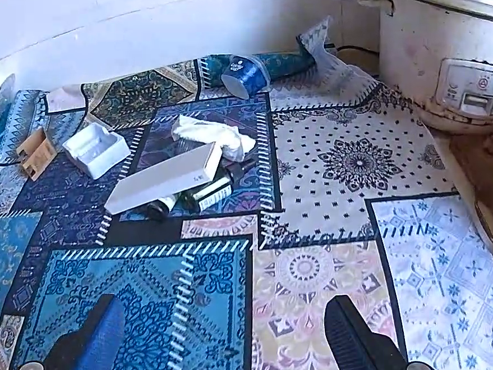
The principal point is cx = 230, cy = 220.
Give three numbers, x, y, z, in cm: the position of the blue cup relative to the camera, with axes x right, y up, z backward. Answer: (3.9, 21.6, -51.6)
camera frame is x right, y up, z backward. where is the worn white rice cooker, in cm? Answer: (27.3, 22.5, -27.6)
